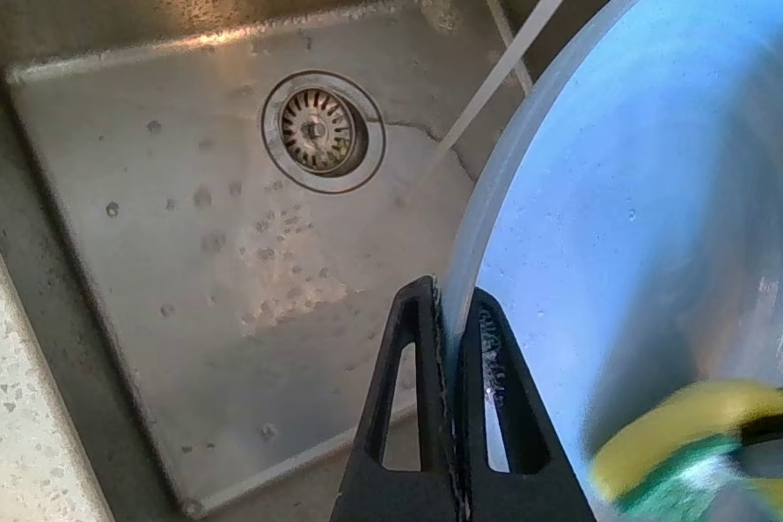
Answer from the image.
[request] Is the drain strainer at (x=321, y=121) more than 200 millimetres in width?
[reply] no
